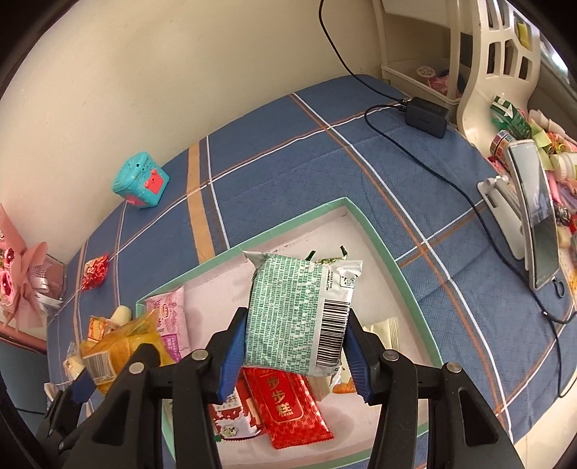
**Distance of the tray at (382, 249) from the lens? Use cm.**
18.5

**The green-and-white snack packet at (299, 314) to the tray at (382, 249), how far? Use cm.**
11.6

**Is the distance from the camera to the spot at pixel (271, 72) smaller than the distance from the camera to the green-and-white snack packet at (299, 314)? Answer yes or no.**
No.

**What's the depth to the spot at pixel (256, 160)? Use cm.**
30.1

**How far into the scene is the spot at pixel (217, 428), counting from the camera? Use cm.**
15.4

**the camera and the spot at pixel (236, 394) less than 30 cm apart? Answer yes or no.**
Yes.

